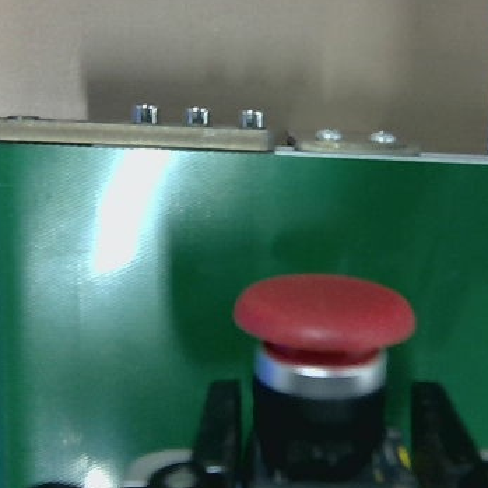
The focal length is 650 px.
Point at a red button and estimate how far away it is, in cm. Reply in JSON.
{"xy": [323, 330], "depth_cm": 13.8}
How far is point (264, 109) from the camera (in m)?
0.239
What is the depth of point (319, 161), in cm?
17.1
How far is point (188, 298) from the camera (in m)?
0.175
